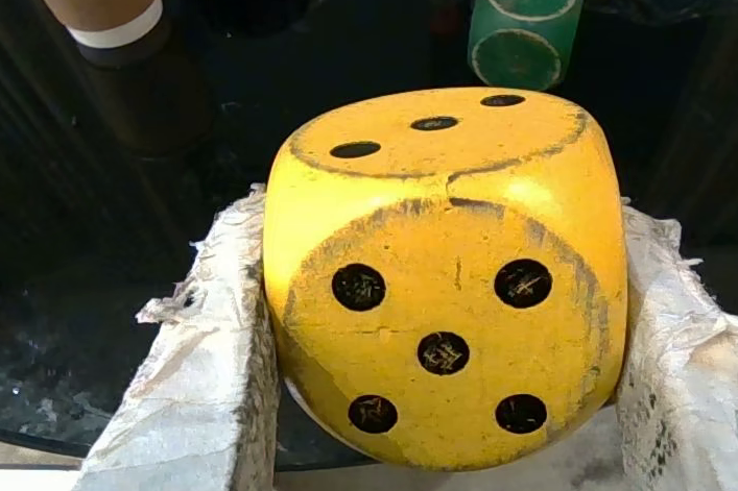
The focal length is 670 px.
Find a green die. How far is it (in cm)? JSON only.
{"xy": [525, 26], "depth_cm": 31.8}
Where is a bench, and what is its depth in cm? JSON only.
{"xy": [24, 223], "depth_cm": 33.6}
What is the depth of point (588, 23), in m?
0.384
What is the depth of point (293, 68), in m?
0.378
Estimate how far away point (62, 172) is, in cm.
35.1
